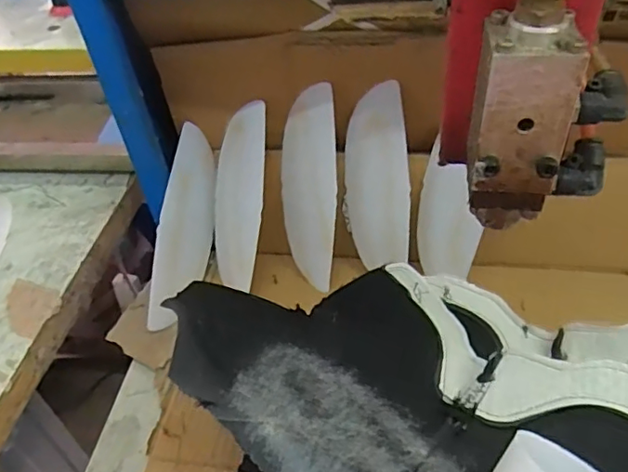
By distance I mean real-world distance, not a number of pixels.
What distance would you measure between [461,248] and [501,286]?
0.258 feet

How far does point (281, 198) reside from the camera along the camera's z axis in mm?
640

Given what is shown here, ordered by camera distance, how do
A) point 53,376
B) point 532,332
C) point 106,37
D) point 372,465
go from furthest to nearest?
point 53,376 > point 106,37 > point 532,332 > point 372,465

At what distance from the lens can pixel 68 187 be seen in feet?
2.412

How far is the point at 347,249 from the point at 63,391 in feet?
2.803

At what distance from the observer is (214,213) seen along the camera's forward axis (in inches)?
25.32

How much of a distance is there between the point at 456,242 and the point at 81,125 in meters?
0.568

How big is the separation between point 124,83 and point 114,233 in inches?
9.21

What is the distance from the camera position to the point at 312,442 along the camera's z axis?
0.321m

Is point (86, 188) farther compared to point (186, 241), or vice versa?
point (86, 188)

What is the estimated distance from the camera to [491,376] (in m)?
0.362

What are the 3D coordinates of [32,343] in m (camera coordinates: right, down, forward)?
(-0.276, 0.105, 0.554)

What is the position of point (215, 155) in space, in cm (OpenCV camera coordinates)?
(-11.1, -9.0, 63.4)

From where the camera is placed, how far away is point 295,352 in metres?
0.371

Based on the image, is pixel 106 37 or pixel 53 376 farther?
pixel 53 376

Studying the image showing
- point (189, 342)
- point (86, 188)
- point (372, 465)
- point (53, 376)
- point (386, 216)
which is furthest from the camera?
point (53, 376)

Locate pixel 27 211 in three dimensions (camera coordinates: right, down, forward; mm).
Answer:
(-360, -31, 710)

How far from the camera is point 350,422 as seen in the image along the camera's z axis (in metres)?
0.335

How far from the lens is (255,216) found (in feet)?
1.958

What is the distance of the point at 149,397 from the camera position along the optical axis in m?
0.564

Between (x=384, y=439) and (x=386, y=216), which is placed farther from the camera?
(x=386, y=216)

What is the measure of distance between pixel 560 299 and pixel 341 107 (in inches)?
12.01

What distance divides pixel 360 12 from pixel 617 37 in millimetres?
234
